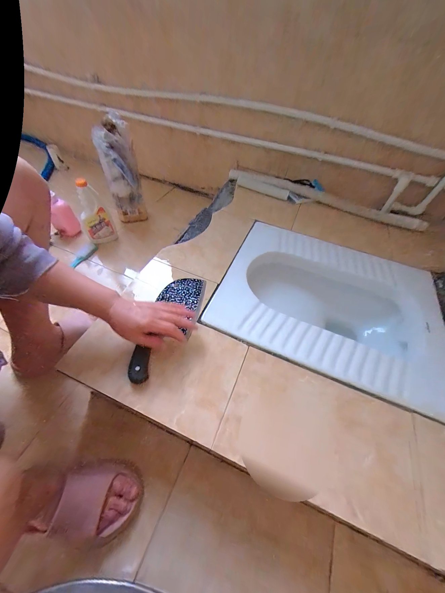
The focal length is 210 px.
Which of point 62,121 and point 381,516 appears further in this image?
point 62,121

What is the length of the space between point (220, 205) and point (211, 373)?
0.595 meters

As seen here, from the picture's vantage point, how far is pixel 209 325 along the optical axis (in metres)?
0.444

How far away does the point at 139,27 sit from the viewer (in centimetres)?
64.8

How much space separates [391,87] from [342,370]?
2.098ft

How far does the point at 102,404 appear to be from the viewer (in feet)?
1.649

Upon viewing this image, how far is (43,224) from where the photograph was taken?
410 mm

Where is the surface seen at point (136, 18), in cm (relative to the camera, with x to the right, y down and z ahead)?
(-24.7, -80.2, 61.6)

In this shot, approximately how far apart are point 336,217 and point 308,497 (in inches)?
30.55

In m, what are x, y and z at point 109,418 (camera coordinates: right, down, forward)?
(-0.259, 0.279, 0.489)

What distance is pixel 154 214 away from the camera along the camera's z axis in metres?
1.025

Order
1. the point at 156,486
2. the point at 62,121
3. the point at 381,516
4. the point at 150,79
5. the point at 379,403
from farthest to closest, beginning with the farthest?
the point at 62,121
the point at 150,79
the point at 156,486
the point at 379,403
the point at 381,516

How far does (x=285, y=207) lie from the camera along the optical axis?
30.86 inches

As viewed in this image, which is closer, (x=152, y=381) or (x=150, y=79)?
(x=152, y=381)

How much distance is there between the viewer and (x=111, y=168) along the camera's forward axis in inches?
29.18

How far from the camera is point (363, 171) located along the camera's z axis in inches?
29.36

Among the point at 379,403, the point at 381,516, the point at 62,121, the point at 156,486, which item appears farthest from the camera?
the point at 62,121

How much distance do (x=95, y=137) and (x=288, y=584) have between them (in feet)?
3.713

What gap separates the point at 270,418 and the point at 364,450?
0.153 meters

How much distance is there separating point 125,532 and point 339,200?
3.270 feet

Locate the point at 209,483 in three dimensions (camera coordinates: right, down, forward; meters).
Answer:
(-0.026, 0.379, 0.435)

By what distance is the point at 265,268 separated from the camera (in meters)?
0.675

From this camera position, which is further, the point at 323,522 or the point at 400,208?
the point at 400,208
